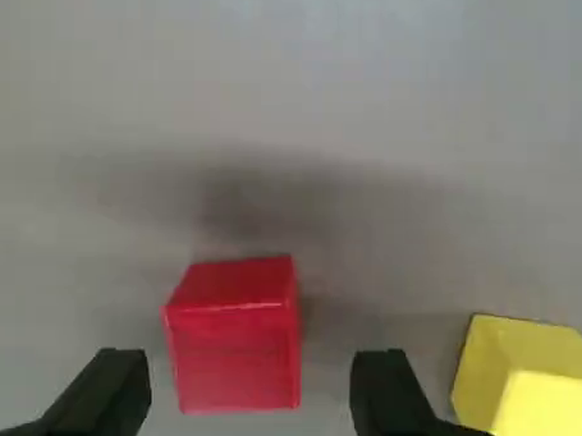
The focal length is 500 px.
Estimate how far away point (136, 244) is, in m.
0.234
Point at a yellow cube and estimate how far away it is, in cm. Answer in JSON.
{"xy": [545, 391], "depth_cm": 18.8}
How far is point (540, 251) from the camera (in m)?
0.226
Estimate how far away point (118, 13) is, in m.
0.206
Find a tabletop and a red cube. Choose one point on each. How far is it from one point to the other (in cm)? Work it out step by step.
Tabletop: at (257, 63), depth ≈ 20.9 cm
Red cube: at (235, 343), depth ≈ 18.6 cm
Difference across the image ≈ 11.2 cm
Depth difference = 20.9 − 18.6 = 2.3 cm
Total distance = √(difference across the image² + depth difference²) = √(11.2² + 2.3²) = 11.4 cm
